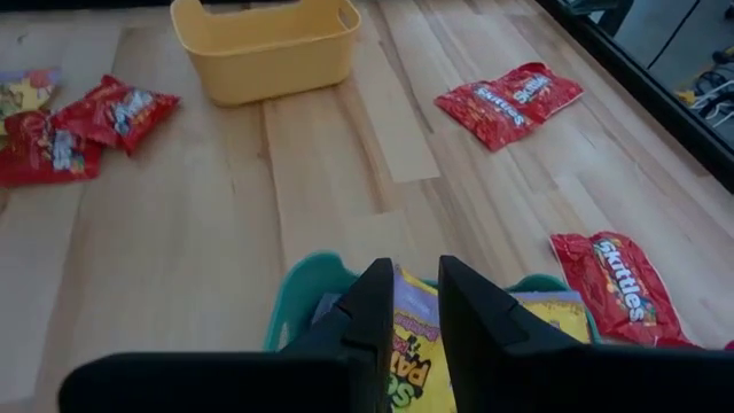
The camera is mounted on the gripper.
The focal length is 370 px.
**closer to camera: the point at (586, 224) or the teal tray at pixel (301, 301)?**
teal tray at pixel (301, 301)

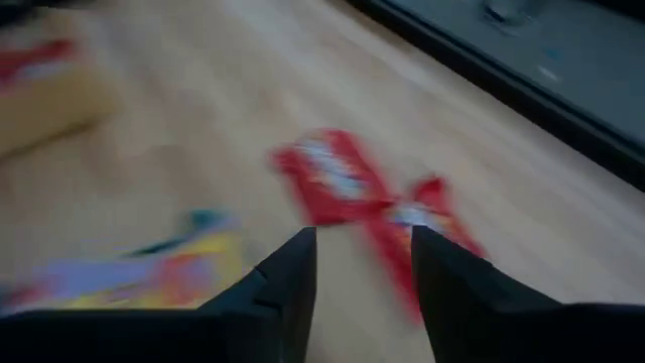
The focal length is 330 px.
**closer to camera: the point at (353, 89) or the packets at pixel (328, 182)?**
packets at pixel (328, 182)

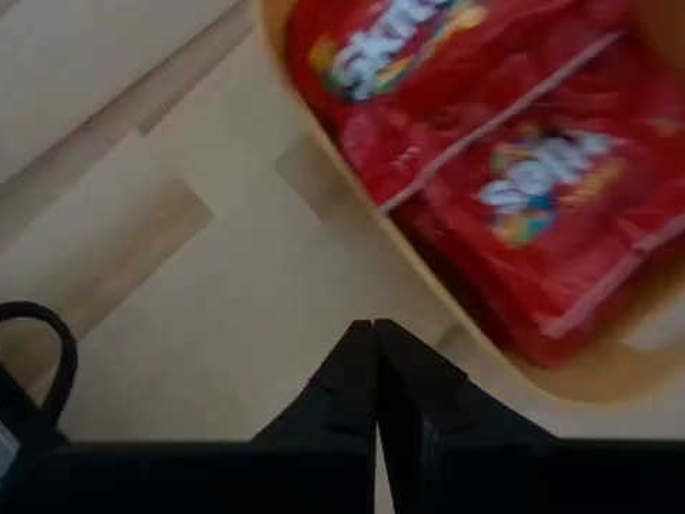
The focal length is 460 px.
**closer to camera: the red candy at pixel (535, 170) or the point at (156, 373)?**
red candy at pixel (535, 170)

